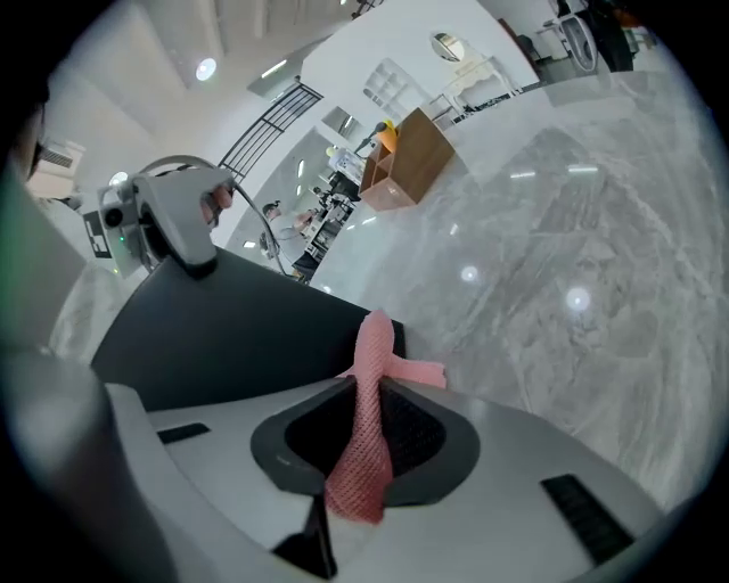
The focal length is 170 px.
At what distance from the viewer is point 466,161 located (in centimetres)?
22.7

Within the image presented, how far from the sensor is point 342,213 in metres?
3.758

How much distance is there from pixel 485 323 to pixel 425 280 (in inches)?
3.39

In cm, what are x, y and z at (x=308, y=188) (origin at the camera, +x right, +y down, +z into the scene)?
(-171.6, -301.2, 431.2)

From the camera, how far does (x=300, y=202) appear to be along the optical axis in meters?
4.380

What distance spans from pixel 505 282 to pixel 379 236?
28.2 centimetres

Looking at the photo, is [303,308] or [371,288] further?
[371,288]

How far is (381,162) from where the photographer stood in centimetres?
30.9

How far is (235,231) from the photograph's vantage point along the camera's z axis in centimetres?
327.6

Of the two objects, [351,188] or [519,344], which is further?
[351,188]

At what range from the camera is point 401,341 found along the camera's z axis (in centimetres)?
16.6

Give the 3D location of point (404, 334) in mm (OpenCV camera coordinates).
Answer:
(38, 42, 173)

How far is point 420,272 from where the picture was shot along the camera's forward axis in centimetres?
19.9

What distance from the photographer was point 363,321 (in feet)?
0.442

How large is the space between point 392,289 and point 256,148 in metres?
5.064

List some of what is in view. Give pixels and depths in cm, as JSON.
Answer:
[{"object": "pink cloth", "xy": [368, 399], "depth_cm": 9.9}]

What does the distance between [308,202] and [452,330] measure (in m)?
5.368
